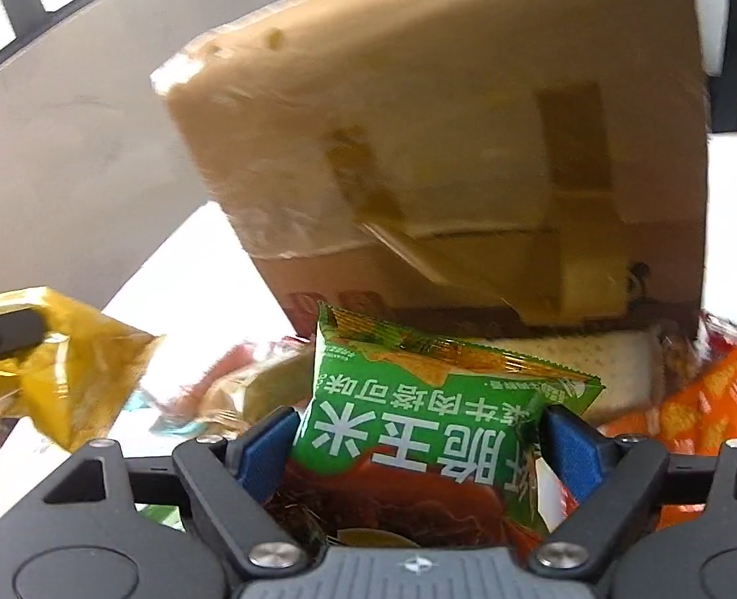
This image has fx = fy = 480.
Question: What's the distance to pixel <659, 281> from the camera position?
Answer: 221mm

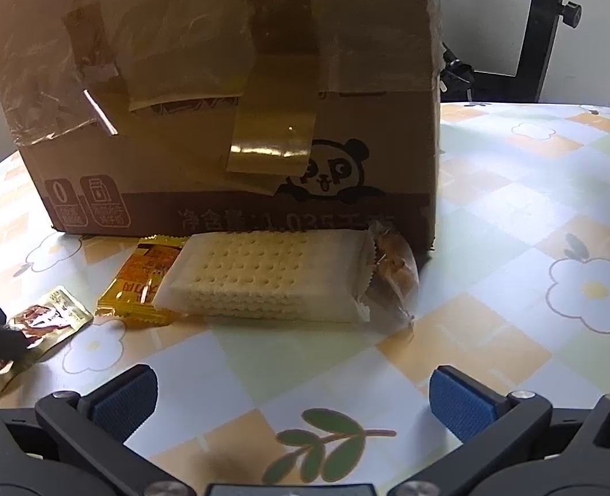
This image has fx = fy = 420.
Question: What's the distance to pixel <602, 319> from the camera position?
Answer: 163mm

